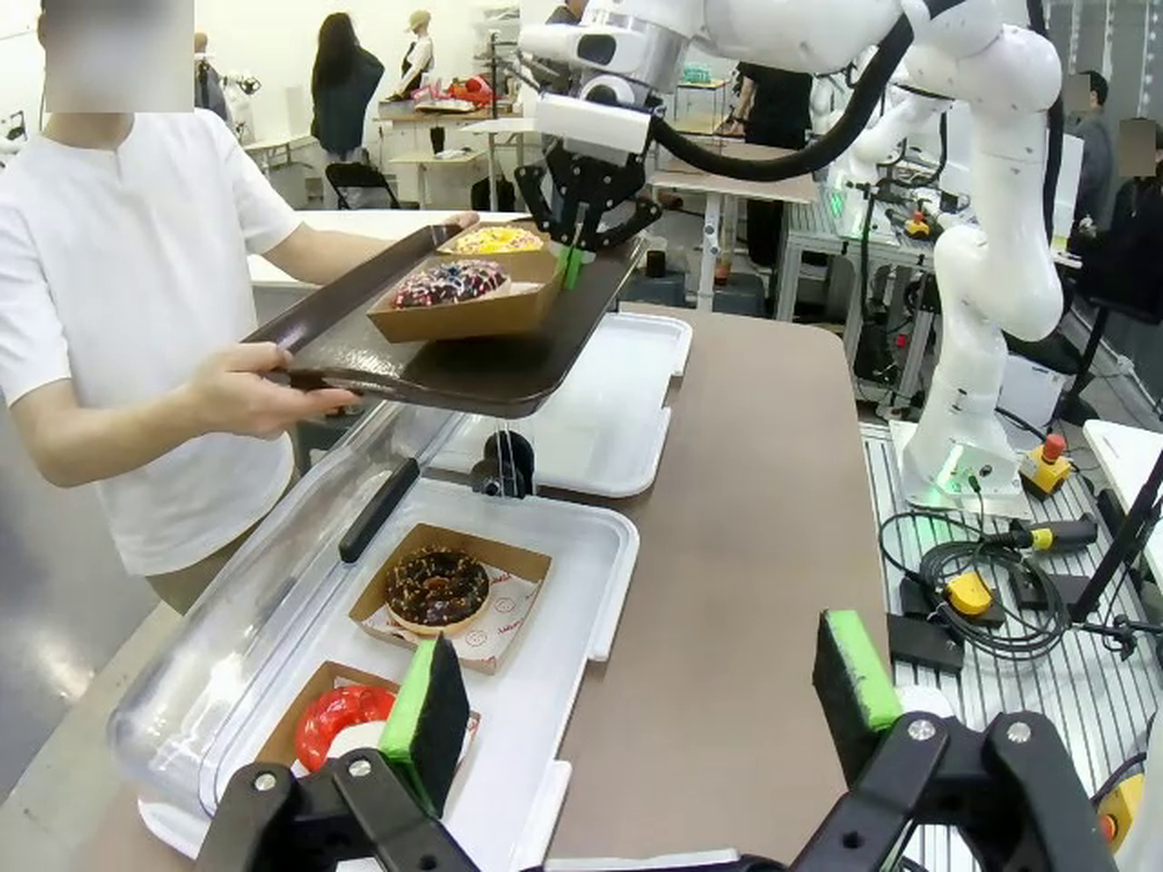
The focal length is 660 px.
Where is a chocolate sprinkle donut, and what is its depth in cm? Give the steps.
Position in the image: (438, 589)
Opposite edges: (387, 587), (487, 587)
Apparent size = 487 - 387 = 100 px
True size ≈ 8.9 cm
Depth = focal length · true size / apparent size = 660 · 8.9 / 100 = 58.7 cm
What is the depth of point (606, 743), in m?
0.472
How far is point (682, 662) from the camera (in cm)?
53.9
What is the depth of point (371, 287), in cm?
63.8
